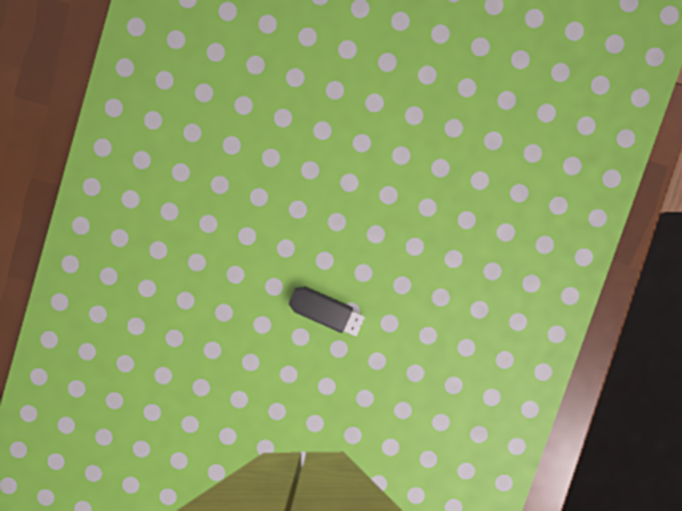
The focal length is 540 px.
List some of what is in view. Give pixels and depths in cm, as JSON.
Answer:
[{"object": "plug", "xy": [325, 310], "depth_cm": 35.9}]

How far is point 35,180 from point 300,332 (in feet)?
0.673

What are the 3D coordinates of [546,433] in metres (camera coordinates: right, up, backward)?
(0.140, -0.121, -0.370)

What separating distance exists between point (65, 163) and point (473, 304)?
0.289m

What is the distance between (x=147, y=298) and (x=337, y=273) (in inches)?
5.12

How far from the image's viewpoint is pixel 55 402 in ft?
1.229

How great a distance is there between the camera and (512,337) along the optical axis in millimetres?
365

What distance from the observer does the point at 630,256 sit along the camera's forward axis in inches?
14.26

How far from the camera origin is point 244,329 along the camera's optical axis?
1.208ft

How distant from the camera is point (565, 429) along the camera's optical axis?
37.2 cm

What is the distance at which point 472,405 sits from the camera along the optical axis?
0.369m

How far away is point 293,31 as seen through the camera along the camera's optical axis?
13.90 inches

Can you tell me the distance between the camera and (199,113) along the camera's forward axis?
1.175 ft

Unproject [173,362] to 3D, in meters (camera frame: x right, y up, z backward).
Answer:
(-0.114, -0.073, -0.371)

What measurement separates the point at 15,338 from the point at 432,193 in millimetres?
301
